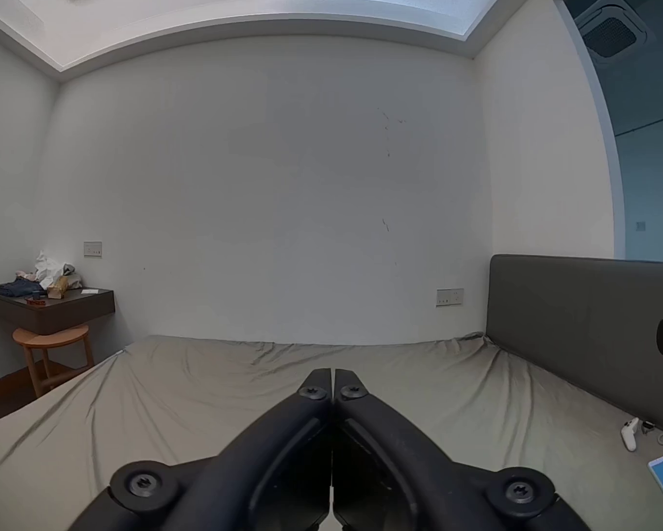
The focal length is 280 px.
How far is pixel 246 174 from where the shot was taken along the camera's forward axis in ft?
4.467

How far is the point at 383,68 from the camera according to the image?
1360 mm

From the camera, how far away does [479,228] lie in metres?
1.454

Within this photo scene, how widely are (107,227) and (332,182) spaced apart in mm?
1394

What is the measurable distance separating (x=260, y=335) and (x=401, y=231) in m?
0.936

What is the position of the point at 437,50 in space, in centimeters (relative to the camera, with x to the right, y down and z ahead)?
(70.1, -141.2, 136.5)

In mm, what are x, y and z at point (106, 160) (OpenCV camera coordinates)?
(-1434, -636, 1282)

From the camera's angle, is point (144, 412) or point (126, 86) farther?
point (126, 86)

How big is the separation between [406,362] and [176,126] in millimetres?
1764

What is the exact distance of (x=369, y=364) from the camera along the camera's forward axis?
120.1 centimetres

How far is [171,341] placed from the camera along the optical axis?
4.313 feet

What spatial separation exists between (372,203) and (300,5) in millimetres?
1362

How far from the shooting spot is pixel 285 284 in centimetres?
141.2

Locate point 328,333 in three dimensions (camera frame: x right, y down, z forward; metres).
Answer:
(-0.015, 0.358, 1.441)

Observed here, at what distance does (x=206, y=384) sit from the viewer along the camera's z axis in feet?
3.068

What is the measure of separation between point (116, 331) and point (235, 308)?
0.859 meters

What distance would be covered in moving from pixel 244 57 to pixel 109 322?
1.843 metres

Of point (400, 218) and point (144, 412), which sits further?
point (400, 218)

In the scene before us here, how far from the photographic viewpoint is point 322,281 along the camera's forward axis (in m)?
1.423

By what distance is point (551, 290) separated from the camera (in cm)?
93.6

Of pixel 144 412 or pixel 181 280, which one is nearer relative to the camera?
pixel 144 412
